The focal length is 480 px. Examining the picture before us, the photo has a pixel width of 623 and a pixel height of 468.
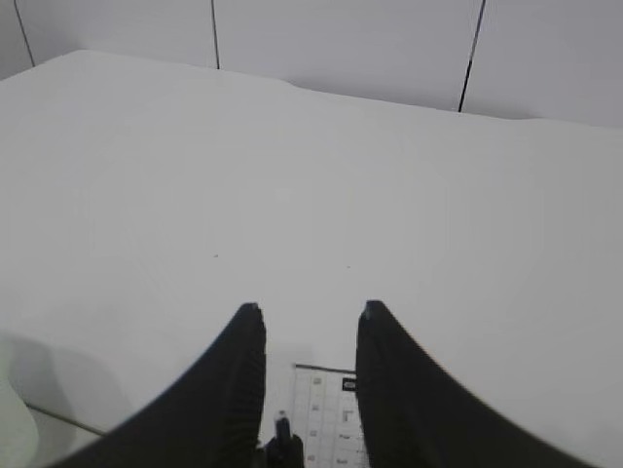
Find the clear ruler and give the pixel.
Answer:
(326, 414)

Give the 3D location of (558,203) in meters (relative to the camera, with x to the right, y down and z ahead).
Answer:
(0.255, -0.012, 0.501)

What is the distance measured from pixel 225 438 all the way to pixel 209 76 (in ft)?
2.546

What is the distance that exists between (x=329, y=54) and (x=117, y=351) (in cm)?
52.8

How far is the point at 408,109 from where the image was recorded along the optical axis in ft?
2.247

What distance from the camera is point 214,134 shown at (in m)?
0.620

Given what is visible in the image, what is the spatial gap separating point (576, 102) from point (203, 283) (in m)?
0.536

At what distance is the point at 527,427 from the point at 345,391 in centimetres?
20.7

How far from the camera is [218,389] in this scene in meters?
0.079

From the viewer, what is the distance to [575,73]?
613mm

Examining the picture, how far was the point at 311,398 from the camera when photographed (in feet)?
0.517

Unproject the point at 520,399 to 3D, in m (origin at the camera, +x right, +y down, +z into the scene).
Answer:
(0.137, 0.122, 0.318)

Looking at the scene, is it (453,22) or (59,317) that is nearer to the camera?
(59,317)

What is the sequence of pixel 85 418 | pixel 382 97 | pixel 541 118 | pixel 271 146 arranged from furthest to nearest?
pixel 382 97, pixel 541 118, pixel 271 146, pixel 85 418

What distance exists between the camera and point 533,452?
2.41 inches

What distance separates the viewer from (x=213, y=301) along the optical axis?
0.385 metres

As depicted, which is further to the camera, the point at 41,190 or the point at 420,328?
the point at 41,190

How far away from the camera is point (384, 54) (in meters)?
0.685
